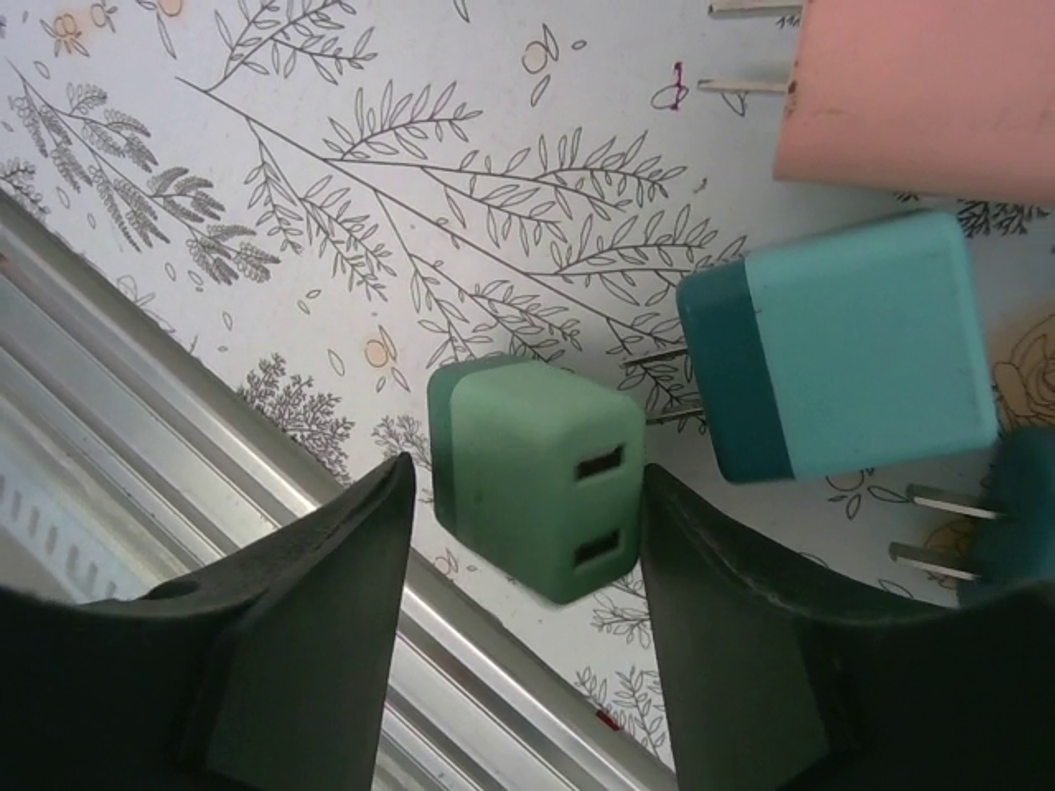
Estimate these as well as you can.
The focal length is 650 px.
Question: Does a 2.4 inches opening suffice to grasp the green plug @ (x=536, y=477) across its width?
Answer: Yes

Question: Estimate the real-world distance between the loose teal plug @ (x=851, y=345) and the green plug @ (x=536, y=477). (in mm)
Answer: It's about 58 millimeters.

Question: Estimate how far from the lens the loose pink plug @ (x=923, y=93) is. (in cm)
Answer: I'd say 9.2 centimeters.

